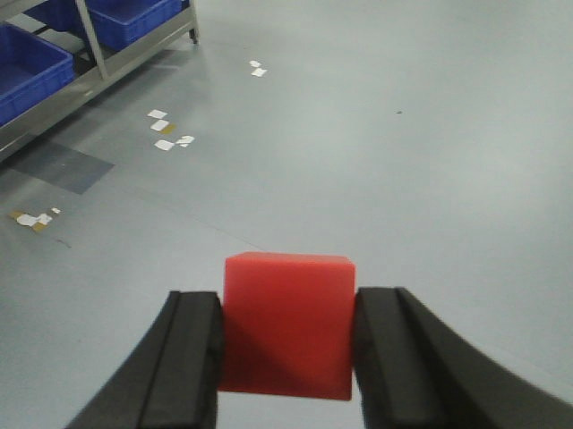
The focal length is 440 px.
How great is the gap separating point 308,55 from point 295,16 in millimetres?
539

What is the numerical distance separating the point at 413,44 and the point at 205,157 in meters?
1.41

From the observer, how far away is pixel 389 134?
5.263ft

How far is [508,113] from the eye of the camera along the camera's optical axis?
1895mm

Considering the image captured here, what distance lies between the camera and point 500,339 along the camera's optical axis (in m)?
1.09

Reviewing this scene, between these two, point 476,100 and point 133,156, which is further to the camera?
point 476,100

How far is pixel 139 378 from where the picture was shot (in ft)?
0.25

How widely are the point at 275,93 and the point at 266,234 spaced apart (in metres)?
0.77

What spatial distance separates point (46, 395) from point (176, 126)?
996 millimetres

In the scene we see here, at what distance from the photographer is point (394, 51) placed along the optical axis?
7.336 ft

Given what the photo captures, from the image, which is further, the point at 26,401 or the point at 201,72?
the point at 201,72

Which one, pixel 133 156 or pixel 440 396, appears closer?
pixel 440 396

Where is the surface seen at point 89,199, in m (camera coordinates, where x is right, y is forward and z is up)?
(-0.623, 1.434, 0.004)

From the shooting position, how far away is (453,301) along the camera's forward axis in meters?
1.17

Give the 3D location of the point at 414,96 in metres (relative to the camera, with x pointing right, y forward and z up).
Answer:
(0.553, 1.905, 0.448)

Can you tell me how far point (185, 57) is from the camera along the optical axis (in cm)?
216.2

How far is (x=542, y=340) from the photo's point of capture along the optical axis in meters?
1.12

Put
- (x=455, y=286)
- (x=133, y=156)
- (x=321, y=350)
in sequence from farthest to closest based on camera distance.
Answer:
(x=133, y=156) > (x=455, y=286) > (x=321, y=350)

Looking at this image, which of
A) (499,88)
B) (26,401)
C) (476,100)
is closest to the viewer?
(26,401)

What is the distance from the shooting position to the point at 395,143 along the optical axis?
157.8 centimetres

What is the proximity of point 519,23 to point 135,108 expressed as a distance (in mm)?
2402

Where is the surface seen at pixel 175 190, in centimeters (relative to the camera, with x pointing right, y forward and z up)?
(-36.8, 150.5, 3.4)

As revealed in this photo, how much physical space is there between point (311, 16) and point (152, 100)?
120.1 centimetres
